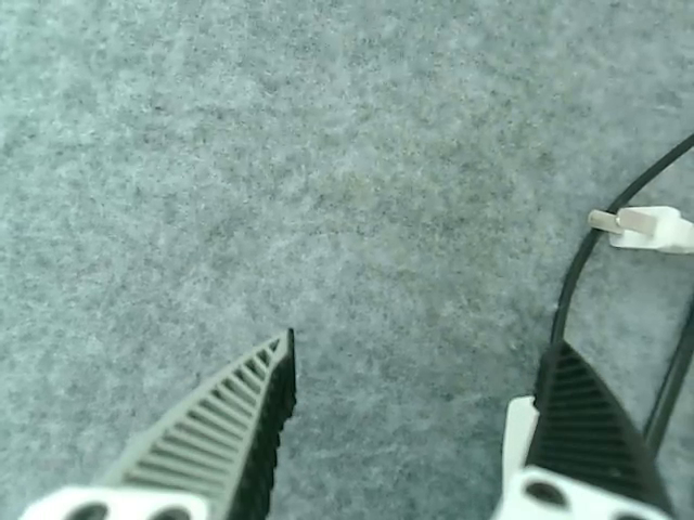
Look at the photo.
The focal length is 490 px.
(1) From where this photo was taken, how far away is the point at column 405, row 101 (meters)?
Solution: 0.187 m.
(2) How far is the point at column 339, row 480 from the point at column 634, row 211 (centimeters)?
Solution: 13.4 cm.
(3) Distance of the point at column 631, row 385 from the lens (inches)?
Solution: 6.7 in.
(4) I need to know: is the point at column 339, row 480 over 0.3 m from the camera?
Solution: No.
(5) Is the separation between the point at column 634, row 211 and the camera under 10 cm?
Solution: No.
